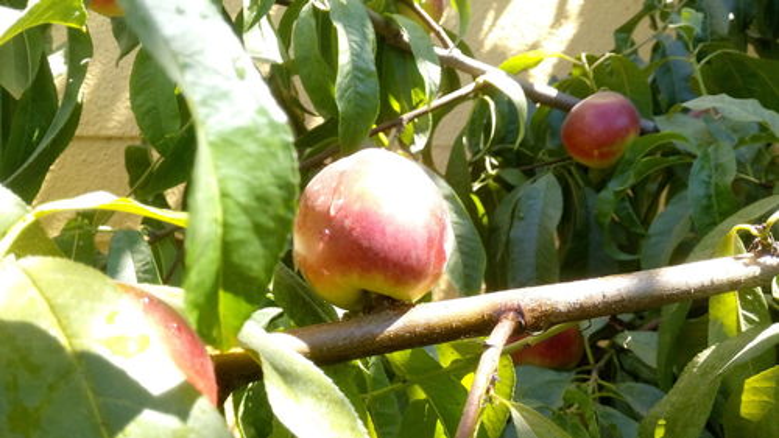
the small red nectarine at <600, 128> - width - 5 centimeters
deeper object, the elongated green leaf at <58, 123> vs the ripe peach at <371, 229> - the elongated green leaf
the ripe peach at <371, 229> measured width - 6 centimeters
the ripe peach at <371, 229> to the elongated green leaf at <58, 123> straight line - 23 centimeters
